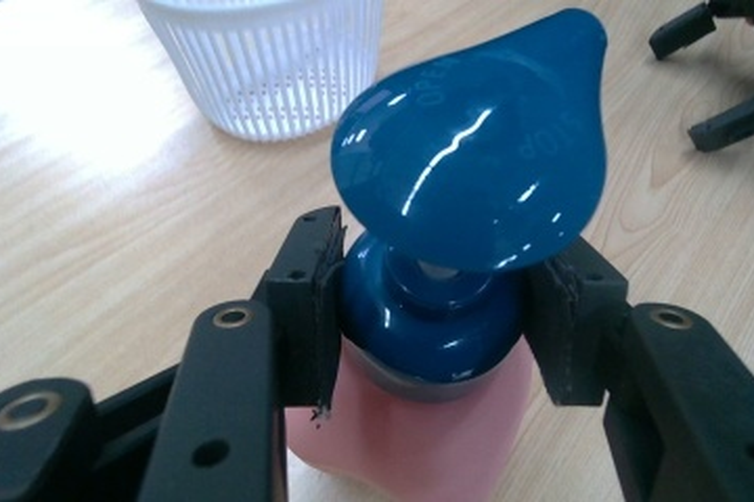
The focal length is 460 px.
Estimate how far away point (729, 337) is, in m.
0.233
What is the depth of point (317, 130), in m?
0.304
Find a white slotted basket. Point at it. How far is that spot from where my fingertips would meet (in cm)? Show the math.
Where the fingertips would meet: pixel (439, 277), depth ≈ 11.2 cm
White slotted basket: pixel (273, 57), depth ≈ 23.9 cm
Forward = object depth − fingertip depth = 23.9 − 11.2 = 12.7 cm
Right of the fingertips ≈ -7.6 cm
Down from the fingertips ≈ -10.9 cm
Total distance = √(forward² + right² + down²) = √(12.7² + (-7.6)² + (-10.9)²) = 18.4 cm
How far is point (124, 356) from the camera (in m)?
0.223
